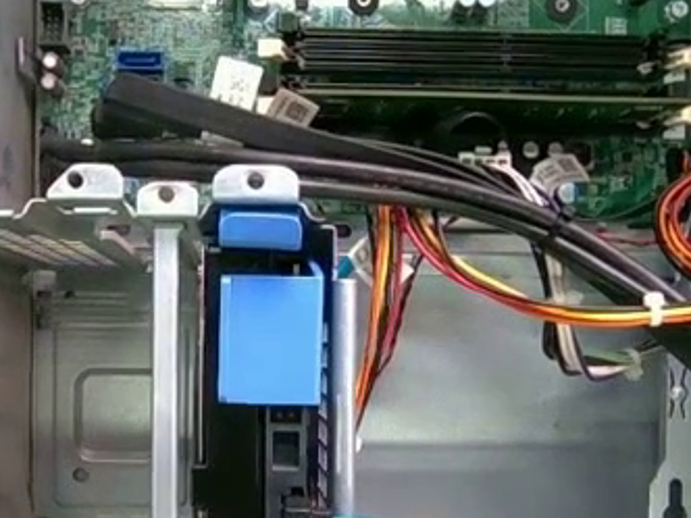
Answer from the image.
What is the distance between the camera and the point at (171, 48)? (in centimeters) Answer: about 30.9 centimeters
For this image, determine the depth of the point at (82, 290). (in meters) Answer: about 0.308 meters
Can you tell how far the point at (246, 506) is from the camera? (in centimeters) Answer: about 16.5 centimeters
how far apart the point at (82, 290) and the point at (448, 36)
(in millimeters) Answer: about 165 millimeters
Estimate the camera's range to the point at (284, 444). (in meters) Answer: about 0.171 meters
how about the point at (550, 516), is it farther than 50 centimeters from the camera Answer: nope
